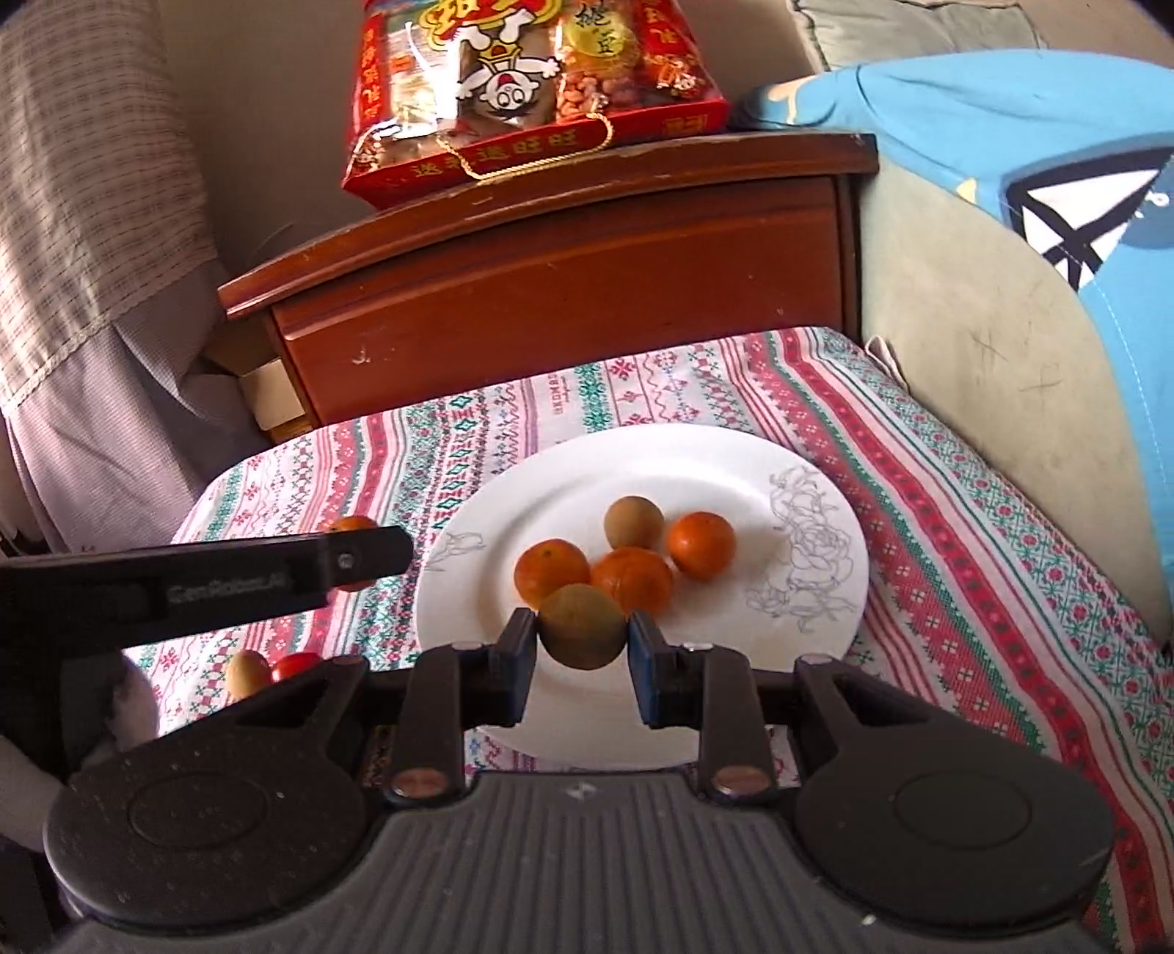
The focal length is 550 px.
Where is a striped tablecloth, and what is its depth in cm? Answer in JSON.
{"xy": [954, 529], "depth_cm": 21.1}
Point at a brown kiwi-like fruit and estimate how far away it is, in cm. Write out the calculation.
Position in the image: (582, 624)
Opposite edges: (578, 669), (585, 584)
Size in the image = sqrt((585 - 578)^2 + (669 - 584)^2) = 85 px
Actual size ≈ 2.3 cm
Distance from the camera = focal length * actual size / size in the image = 550 * 2.3 / 85 = 14.9 cm
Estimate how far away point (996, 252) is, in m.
0.198
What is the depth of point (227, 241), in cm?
65.6
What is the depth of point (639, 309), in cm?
37.2
